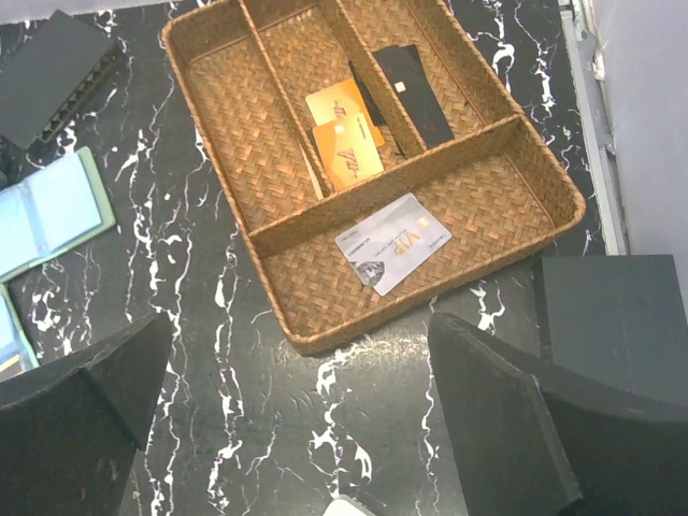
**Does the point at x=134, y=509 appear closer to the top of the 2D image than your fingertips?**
No.

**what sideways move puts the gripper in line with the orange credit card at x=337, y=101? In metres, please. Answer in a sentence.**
The sideways correction needed to align the end effector with the orange credit card at x=337, y=101 is 0.039 metres right.

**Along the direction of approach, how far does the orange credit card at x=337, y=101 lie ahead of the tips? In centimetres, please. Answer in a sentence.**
Counting only the direction the gripper points, the orange credit card at x=337, y=101 is ahead of the jaw tips by 35.1 centimetres.

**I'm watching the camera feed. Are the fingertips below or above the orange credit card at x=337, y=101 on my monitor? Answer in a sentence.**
The fingertips appear below the orange credit card at x=337, y=101 in the image.

